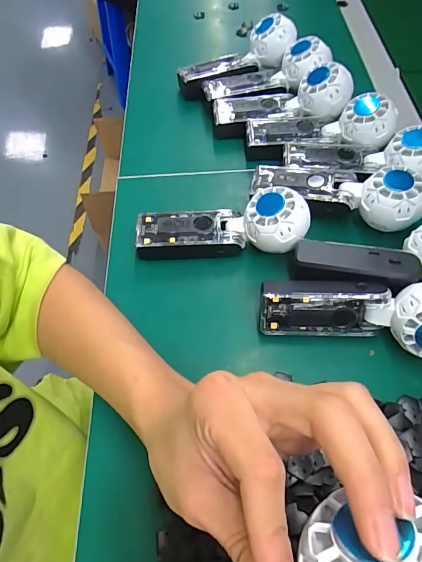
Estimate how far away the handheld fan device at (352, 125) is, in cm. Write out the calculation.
Edge pixels: (248, 120), (397, 119)
True size ≈ 17.3 cm
Apparent size = √((397 - 248)² + (120 - 119)²) = 149 px
Focal length ≈ 390 px
Depth = focal length · true size / apparent size = 390 · 17.3 / 149 = 45.3 cm
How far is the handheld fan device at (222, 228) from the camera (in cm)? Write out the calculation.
Edge pixels: (135, 229), (310, 218)
True size ≈ 17.6 cm
Apparent size = √((310 - 135)² + (229 - 218)²) = 175 px
Depth = focal length · true size / apparent size = 390 · 17.6 / 175 = 39.2 cm
